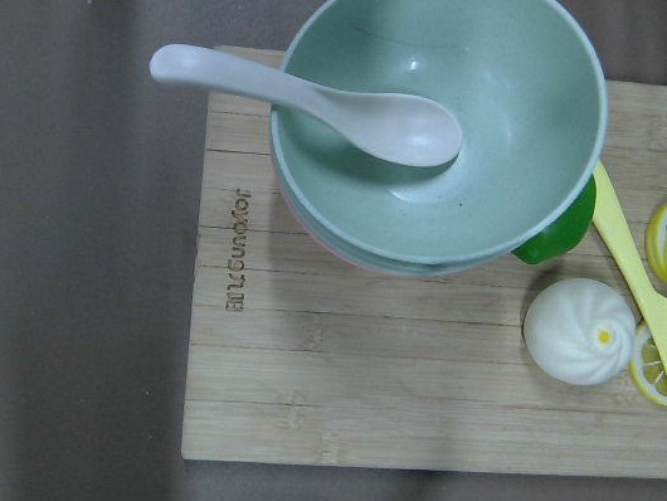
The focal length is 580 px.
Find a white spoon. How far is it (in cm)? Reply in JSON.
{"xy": [402, 129], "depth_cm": 28.2}
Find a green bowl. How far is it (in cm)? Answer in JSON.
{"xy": [466, 35], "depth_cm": 27.7}
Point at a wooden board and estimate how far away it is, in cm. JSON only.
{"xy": [342, 365], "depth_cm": 33.8}
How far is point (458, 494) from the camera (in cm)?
34.5
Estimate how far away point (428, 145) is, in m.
0.28
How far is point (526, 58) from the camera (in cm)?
26.5
